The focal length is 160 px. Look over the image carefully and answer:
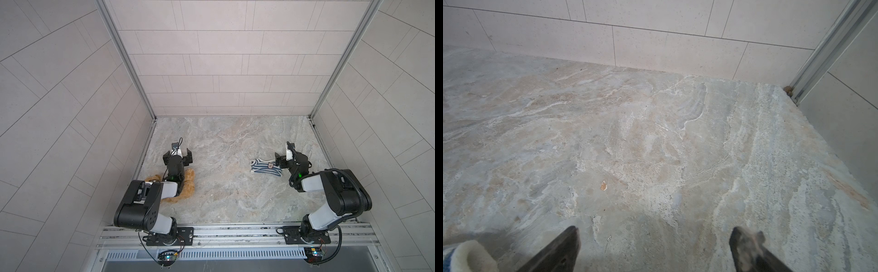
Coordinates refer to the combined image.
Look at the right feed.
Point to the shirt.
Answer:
(463, 258)

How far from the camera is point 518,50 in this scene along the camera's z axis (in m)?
0.414

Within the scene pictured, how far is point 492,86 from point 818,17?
64.3 centimetres

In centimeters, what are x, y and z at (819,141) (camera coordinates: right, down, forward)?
(26.9, 0.8, 28.3)

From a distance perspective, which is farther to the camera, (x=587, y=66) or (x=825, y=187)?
(x=587, y=66)

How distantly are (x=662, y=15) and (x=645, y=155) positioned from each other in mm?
301

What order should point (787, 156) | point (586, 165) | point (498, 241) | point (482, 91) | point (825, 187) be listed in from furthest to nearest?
point (482, 91) > point (787, 156) > point (825, 187) > point (586, 165) > point (498, 241)

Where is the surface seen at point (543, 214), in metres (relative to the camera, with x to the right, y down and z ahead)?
(-0.123, 0.076, 0.152)

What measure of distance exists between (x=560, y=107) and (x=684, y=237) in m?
0.269

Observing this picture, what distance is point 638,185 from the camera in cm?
18.7

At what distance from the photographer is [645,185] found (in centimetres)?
18.8

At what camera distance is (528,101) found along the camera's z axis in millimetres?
271

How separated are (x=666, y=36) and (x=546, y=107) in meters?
0.291

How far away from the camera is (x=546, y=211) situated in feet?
0.506

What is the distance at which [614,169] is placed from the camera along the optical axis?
198mm

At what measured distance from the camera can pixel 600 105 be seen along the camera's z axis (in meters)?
0.284

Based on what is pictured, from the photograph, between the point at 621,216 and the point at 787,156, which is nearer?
the point at 621,216

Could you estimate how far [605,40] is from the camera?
39.0 cm
